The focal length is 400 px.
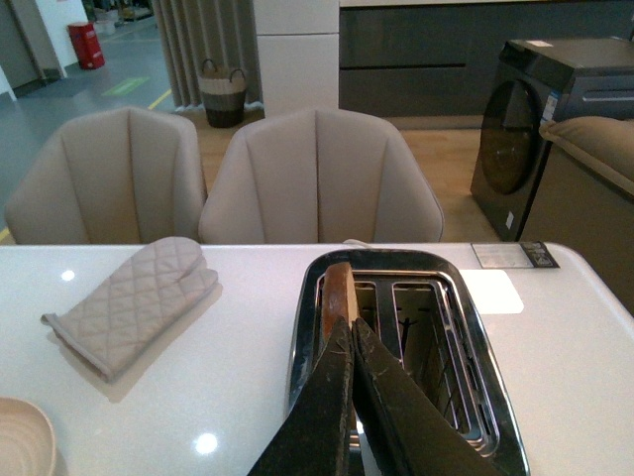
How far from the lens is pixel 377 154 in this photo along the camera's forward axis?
0.834m

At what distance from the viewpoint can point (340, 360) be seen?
81 millimetres

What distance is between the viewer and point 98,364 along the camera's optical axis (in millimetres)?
471

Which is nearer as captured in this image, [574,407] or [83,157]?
[574,407]

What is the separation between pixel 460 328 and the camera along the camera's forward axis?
319mm

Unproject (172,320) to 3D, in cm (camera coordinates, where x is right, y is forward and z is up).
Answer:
(-20.3, 55.4, -11.0)

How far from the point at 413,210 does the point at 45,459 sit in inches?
26.84

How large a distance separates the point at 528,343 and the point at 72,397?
59.6cm

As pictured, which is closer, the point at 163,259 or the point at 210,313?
the point at 210,313

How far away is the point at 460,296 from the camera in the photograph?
34.3 cm

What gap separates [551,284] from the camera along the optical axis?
2.081 ft

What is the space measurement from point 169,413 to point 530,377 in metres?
0.447

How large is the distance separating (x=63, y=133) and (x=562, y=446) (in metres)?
1.069

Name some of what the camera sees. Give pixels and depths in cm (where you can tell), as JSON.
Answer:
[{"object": "bread", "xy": [339, 287]}, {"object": "toaster", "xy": [478, 346], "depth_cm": 29.8}]

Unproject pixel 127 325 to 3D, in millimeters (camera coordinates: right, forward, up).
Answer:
(-255, 528, -112)

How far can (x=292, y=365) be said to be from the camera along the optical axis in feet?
0.930

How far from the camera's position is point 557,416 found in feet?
1.488

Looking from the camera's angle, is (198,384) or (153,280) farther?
(153,280)
